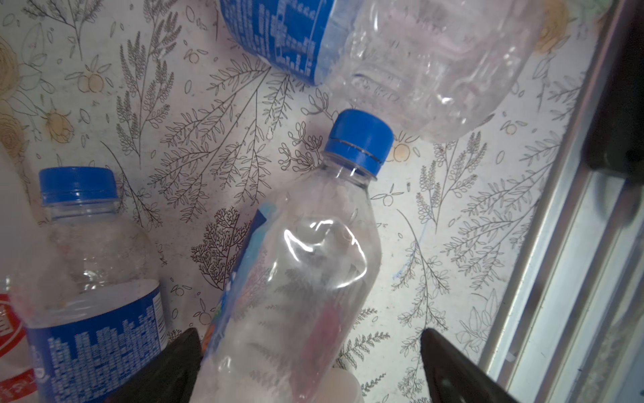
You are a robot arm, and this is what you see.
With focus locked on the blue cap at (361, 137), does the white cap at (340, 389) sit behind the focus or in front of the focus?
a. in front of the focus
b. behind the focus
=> b
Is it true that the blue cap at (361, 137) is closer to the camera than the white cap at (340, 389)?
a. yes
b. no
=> a
